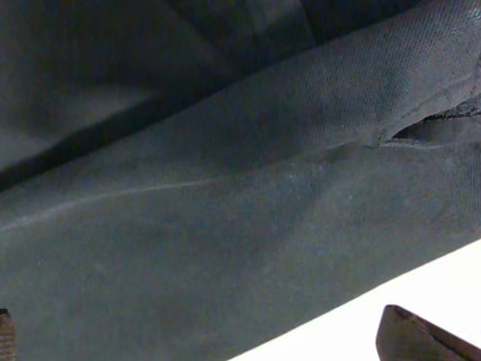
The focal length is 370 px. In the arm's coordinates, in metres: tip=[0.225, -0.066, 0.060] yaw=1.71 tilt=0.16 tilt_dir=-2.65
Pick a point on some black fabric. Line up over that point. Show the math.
Black fabric: at (159, 254)
Going straight down, the gripper lands at: (202, 235)
Offset right in the picture ~ -0.020 m
Offset up in the picture ~ -0.010 m
Picture right, in the arm's axes = (cos(yaw), sin(yaw)) = (cos(1.71), sin(1.71)) = (-0.139, 0.990)
Picture up, in the arm's axes = (-sin(yaw), cos(yaw)) = (-0.990, -0.139)
Move = offset right * picture right + offset up * picture up = -0.020 * (-0.139, 0.990) + (-0.010) * (-0.990, -0.139) = (0.013, -0.018) m
New position = tip + move = (0.225, -0.066) + (0.013, -0.018) = (0.238, -0.084) m
Length of the move = sqrt(0.013**2 + (-0.018)**2) = 0.022 m
Lined up before moving (within 0.02 m)? 0.022 >= 0.02, so no
